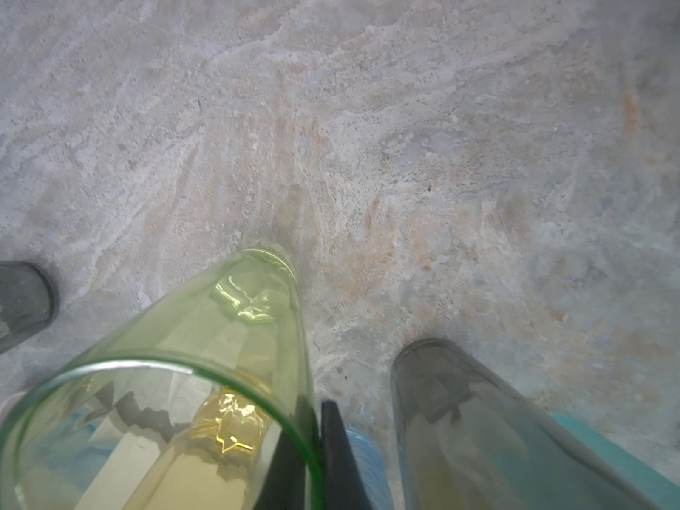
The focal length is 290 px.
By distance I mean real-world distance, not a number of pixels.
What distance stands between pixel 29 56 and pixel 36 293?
0.531 feet

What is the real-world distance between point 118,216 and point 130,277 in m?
0.044

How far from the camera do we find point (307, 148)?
0.647 feet

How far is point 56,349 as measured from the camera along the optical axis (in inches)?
8.46

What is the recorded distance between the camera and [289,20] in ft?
0.614

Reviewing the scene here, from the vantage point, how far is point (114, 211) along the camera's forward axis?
20.1cm

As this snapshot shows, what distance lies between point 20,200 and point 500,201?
1.165 feet

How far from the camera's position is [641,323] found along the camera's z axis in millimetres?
214

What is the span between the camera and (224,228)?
20.3 cm

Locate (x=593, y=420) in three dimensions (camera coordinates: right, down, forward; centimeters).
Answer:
(18.0, 11.1, 22.3)

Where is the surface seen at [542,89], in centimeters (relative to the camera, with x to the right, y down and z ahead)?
(12.8, -9.8, 19.5)

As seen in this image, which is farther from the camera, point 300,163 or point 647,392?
point 647,392

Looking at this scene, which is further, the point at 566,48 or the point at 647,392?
the point at 647,392

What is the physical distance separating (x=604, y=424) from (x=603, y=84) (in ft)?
0.708

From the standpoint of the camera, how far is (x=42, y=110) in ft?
0.630

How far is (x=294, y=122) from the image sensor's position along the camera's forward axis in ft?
0.640

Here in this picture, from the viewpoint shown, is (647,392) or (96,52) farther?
(647,392)

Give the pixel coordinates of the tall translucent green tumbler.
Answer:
[208, 353]
